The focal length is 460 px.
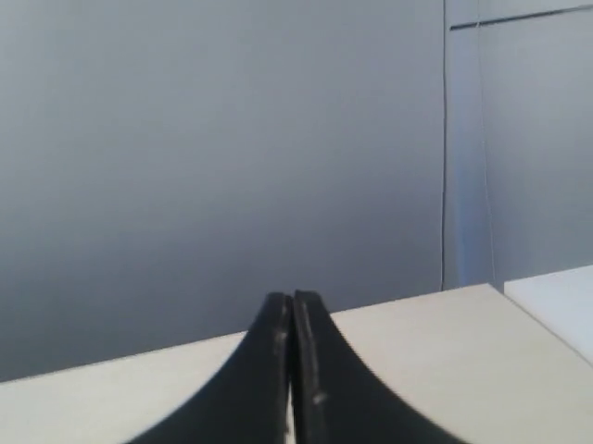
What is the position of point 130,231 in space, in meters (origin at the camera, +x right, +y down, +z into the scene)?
(-0.325, 0.056, 0.901)

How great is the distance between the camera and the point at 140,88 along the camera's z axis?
2.673 ft

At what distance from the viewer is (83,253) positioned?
91.1cm

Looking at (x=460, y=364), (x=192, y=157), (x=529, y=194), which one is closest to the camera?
(x=460, y=364)

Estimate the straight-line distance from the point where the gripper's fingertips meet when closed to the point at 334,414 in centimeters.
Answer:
5.5

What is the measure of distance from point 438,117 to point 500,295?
351 mm

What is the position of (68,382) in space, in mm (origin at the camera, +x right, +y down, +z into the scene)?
(-313, 248, 635)

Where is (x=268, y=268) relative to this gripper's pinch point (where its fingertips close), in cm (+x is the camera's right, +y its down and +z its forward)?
(-5.6, 10.4, 82.2)

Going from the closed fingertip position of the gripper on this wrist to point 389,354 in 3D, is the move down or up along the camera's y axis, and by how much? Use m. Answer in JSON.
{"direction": "down", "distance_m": 0.166}

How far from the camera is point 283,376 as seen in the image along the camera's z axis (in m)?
0.080

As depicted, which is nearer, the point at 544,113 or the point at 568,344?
the point at 568,344

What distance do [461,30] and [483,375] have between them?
1.944 feet

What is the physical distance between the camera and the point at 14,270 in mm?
912

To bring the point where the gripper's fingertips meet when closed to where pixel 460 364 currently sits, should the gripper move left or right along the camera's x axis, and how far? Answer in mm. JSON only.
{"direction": "right", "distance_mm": 200}

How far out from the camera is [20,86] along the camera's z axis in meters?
0.797

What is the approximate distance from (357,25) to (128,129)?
17.76 inches

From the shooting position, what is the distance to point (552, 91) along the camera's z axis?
0.869 m

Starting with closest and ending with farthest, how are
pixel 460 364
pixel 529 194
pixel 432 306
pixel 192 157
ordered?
1. pixel 460 364
2. pixel 432 306
3. pixel 192 157
4. pixel 529 194

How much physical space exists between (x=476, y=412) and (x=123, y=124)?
71.2 centimetres

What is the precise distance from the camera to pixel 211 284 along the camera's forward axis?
0.946 m

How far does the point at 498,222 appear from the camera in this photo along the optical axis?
0.940 m

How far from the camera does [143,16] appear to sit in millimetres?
775

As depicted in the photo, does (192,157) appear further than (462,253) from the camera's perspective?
No

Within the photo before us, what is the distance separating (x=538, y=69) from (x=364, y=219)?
16.72 inches

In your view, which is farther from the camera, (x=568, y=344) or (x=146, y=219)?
(x=146, y=219)

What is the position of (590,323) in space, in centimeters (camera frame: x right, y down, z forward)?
(38.6, 15.7, 60.2)

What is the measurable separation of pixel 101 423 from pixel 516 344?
51.8cm
